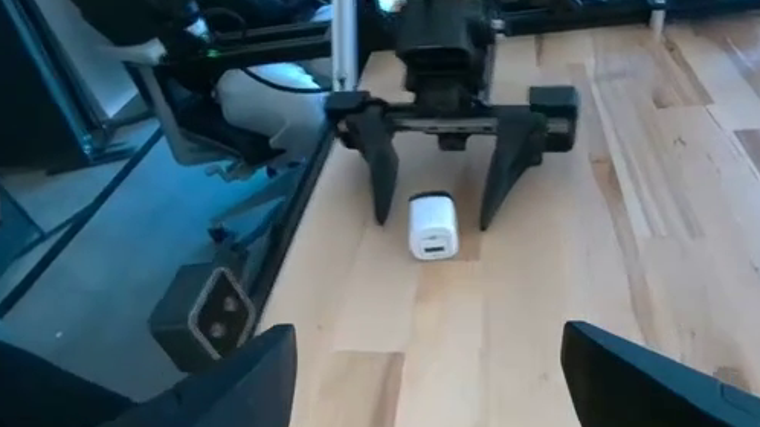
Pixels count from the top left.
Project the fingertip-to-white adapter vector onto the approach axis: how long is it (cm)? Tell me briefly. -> Around 19.2 cm forward.
